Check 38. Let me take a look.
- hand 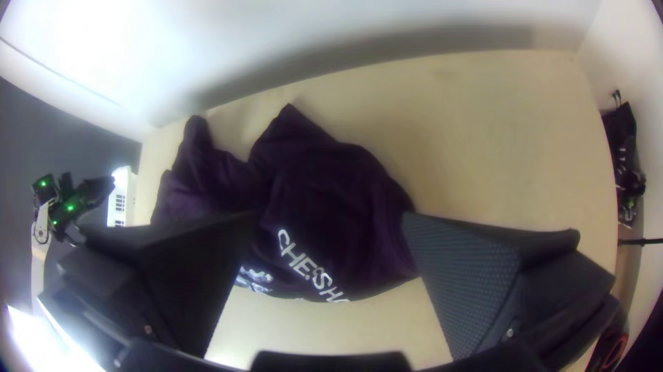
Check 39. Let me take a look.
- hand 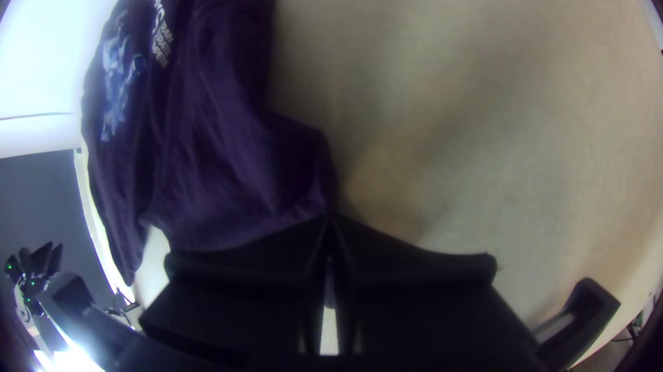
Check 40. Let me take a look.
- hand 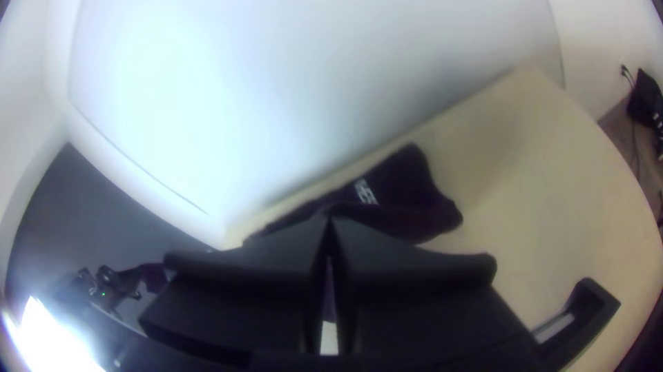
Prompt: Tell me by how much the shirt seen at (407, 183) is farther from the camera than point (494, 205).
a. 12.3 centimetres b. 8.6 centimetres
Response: a

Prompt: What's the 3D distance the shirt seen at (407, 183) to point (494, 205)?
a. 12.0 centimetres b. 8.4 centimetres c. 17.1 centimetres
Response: c

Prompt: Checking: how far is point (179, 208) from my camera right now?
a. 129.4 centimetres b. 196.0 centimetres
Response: a

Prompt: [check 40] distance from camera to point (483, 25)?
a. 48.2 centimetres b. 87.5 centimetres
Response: a

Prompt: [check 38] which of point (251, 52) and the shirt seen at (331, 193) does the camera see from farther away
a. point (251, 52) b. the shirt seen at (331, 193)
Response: a

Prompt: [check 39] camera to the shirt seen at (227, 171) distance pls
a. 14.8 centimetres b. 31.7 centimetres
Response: a

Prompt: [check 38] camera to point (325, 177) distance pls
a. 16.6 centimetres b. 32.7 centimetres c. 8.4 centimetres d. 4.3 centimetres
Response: b

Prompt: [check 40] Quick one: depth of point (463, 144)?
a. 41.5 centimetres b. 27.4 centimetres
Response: a

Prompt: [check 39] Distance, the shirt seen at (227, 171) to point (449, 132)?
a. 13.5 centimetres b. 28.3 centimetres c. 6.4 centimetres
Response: a

